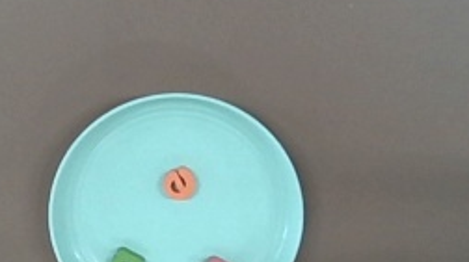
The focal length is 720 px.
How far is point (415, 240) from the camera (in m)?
0.588
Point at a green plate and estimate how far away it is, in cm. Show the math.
Position in the image: (125, 171)
Edges: (49, 215), (304, 215)
Size in the image = 304 - 49 = 255 px
True size ≈ 20.0 cm
Distance = focal length * true size / size in the image = 720 * 20.0 / 255 = 56.5 cm
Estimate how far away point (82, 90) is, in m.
0.568
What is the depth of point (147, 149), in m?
0.570
